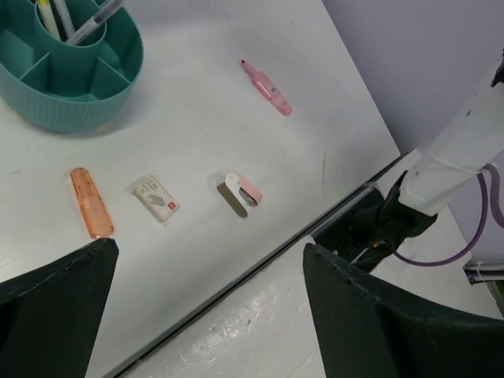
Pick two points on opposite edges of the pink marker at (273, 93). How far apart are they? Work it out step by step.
Physical size ~ 11.8 cm
Edges: (241, 61), (291, 112)
Apparent size = sqrt((291 - 241)**2 + (112 - 61)**2) = 71 px
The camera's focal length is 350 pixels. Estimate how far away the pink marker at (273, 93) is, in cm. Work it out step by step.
Depth = focal length * physical size / apparent size = 350 * 11.8 / 71 = 58.2 cm
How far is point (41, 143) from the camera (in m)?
0.392
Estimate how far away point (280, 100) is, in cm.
58.2
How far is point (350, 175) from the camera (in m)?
0.639
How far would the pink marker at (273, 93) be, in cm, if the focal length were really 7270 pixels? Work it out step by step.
Depth = focal length * physical size / apparent size = 7270 * 11.8 / 71 = 1208.3 cm
